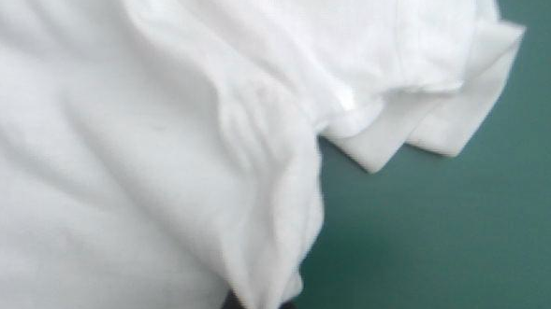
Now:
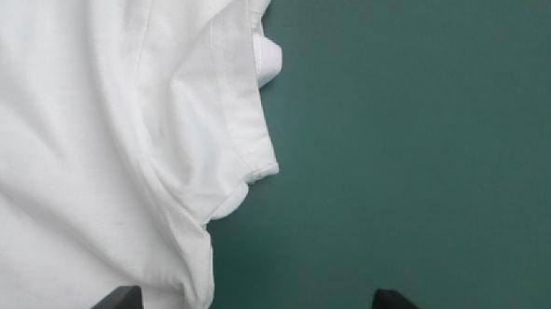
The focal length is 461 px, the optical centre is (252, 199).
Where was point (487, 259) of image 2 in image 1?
out of view
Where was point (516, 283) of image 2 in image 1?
out of view
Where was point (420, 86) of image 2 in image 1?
out of view
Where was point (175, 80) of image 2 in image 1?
out of view
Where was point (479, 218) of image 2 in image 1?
out of view
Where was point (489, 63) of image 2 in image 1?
out of view
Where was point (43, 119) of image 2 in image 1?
out of view
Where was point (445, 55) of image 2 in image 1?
out of view
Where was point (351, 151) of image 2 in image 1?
out of view
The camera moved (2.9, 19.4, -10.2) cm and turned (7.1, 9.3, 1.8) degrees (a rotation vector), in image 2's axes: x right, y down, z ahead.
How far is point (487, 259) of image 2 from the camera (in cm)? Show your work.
In image 1: out of view, so can't triangulate
Estimated depth ~ 28.6 cm
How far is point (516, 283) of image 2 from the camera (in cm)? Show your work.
In image 1: out of view, so can't triangulate
Estimated depth ~ 28.7 cm
